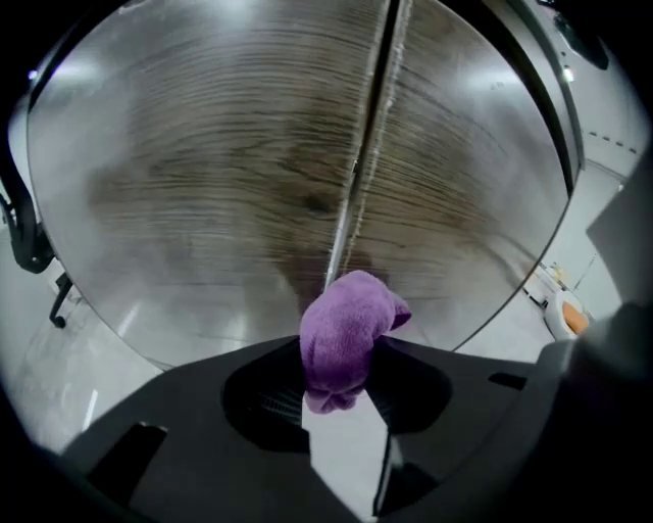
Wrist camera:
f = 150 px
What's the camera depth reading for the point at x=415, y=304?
13.3 centimeters
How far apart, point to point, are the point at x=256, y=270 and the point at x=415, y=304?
14.0 centimeters
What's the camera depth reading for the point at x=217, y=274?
8.7 centimeters
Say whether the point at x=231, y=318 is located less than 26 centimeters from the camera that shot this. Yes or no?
yes
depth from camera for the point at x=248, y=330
12.3 centimeters
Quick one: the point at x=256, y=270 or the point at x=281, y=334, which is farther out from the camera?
the point at x=281, y=334
